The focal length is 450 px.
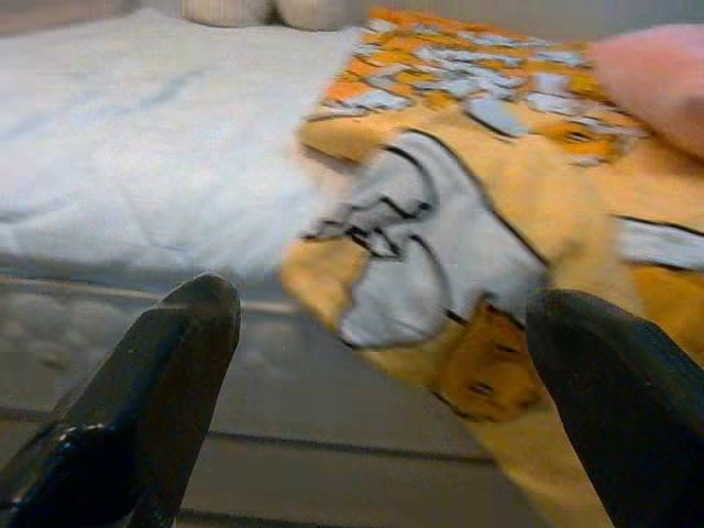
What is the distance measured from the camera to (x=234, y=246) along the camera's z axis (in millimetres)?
448

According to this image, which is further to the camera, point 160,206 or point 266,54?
point 266,54

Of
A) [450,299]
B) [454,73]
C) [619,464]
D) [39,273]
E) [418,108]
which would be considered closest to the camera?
[619,464]

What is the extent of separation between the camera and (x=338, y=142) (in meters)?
0.49

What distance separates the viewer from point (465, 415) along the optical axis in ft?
1.56

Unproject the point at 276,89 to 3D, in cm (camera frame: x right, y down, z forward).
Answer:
(-12.9, -30.1, 75.5)

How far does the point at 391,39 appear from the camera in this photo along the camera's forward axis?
1154 millimetres

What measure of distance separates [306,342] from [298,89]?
481 mm

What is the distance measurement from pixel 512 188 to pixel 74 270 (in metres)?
0.44

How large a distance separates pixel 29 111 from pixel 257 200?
38.8 cm

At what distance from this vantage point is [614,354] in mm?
72

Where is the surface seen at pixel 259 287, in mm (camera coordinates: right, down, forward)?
(-94, 21, 450)

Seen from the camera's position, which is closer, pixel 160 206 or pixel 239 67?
pixel 160 206

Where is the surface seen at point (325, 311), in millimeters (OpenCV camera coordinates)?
(-25, 42, 413)

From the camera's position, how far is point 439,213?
0.40 m

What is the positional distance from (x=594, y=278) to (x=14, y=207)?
56.9 centimetres

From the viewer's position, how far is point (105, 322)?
0.49m

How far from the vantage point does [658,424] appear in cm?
6.4

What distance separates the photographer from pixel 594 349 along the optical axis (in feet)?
0.25

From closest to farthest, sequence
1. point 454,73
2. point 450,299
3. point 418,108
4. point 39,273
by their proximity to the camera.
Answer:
point 450,299 < point 39,273 < point 418,108 < point 454,73

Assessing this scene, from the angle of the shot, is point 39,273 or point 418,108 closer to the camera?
point 39,273

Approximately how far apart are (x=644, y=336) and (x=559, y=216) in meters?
0.35

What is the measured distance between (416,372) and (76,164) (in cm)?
44.0
